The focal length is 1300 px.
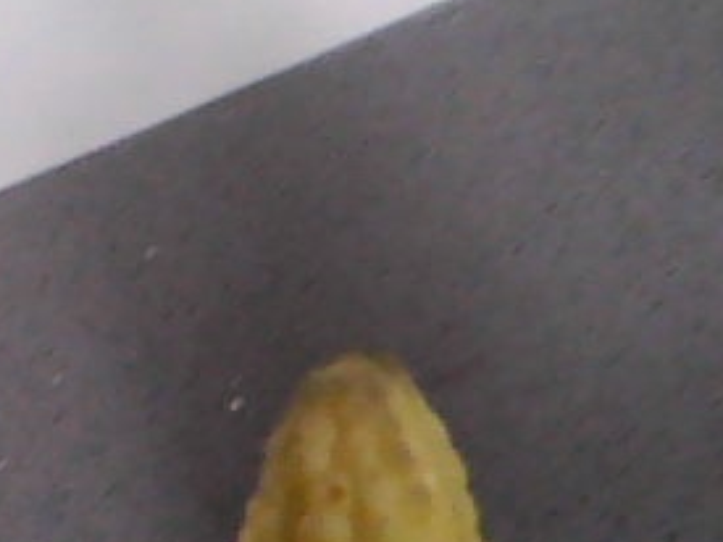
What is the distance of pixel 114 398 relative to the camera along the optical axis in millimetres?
521

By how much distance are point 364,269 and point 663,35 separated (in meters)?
0.169

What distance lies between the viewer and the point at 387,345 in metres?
0.513

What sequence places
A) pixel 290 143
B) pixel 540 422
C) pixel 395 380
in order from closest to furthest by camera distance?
pixel 395 380 < pixel 540 422 < pixel 290 143

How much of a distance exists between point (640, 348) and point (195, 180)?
0.682 feet

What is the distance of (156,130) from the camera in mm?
593

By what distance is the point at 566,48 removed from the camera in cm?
57.7

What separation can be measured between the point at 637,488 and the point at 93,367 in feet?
0.732

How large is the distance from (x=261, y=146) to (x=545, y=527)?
218 millimetres

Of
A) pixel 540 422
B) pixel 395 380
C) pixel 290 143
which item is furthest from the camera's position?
pixel 290 143

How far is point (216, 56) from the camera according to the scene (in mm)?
582

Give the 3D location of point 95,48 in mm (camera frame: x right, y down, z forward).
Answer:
(-111, -93, 552)

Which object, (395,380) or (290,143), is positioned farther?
(290,143)

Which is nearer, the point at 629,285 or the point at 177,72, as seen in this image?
the point at 629,285

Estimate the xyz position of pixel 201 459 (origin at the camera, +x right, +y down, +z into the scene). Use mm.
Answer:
(-62, 73, 500)

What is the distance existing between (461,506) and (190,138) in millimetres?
487

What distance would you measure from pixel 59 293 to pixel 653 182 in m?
0.252

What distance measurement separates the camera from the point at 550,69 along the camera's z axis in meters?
0.572

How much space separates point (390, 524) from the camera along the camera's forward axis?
108 mm

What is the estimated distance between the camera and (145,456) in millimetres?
504

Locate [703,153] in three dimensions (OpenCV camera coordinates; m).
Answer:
(0.140, -0.048, 0.534)

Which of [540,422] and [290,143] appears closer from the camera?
[540,422]

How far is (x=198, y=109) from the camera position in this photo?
59.6 centimetres
